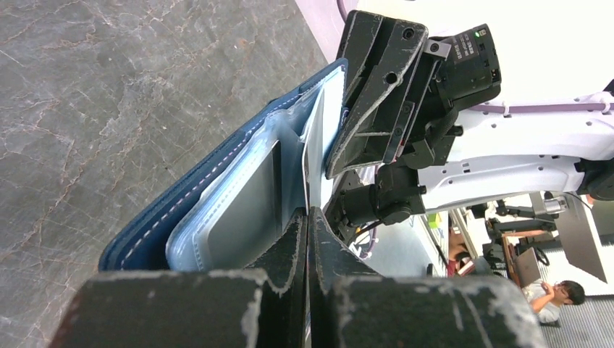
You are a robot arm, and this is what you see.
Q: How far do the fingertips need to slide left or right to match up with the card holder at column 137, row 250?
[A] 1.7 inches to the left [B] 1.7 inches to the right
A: A
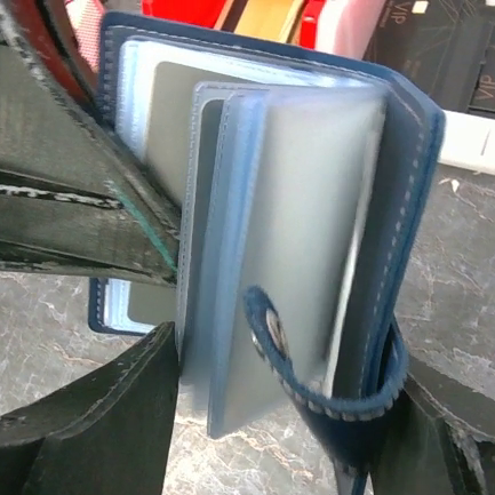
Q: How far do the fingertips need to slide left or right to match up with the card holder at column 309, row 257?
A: 0.4 inches to the right.
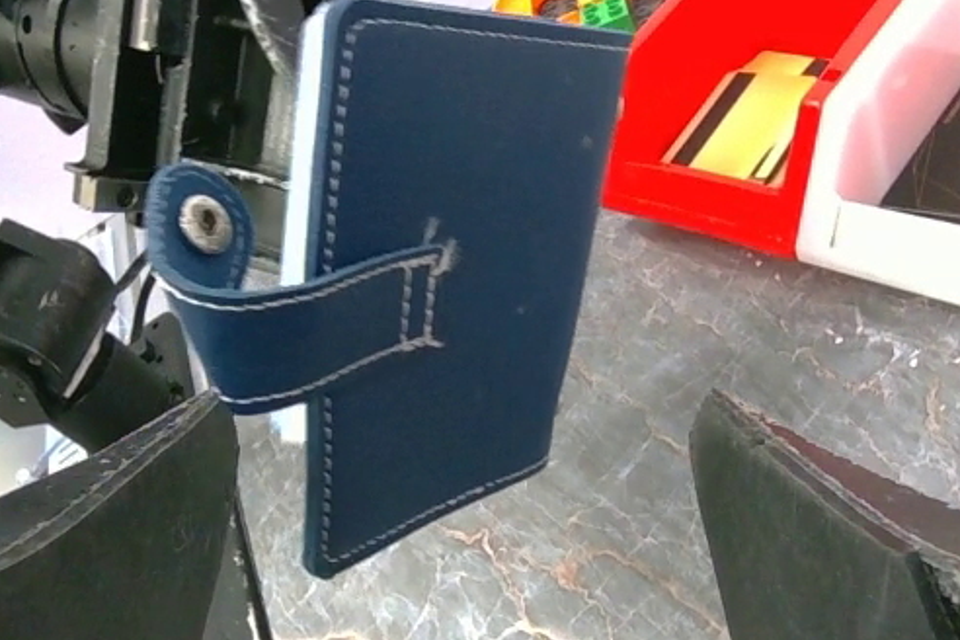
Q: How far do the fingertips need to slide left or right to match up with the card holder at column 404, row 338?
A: 0.4 inches to the left.
